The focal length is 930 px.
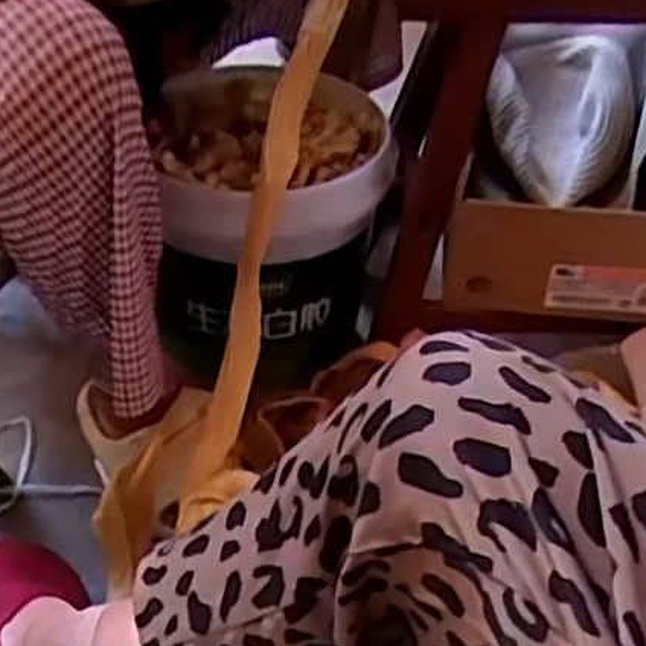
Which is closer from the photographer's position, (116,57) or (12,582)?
(116,57)

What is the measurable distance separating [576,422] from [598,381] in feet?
1.678

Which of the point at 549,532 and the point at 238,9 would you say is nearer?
the point at 549,532

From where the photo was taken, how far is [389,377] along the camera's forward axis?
43.6cm

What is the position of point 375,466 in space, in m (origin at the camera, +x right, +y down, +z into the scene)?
(0.023, 0.063, 0.409)

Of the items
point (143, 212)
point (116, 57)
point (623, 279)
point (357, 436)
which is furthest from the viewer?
point (623, 279)

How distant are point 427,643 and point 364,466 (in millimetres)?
95

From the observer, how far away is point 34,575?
74.5 cm

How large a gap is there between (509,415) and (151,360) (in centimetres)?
39.2

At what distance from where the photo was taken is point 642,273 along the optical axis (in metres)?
0.869

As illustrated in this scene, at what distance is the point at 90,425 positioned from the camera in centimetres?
92.9

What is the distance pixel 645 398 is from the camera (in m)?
0.846

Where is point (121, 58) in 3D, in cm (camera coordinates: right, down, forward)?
(-13.3, -17.4, 61.6)

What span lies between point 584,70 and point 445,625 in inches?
31.15

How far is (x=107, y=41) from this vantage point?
61.0 cm

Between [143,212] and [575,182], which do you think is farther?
[575,182]

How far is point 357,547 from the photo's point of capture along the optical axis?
41.1 centimetres

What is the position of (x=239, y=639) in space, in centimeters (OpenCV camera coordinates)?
(-4.6, 17.5, 50.8)

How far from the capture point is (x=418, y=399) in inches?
15.96

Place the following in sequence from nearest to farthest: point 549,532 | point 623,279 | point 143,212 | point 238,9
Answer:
point 549,532 < point 143,212 < point 623,279 < point 238,9

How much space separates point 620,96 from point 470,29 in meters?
0.244

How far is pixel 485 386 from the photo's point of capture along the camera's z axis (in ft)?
1.316

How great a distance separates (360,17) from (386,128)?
0.615 feet
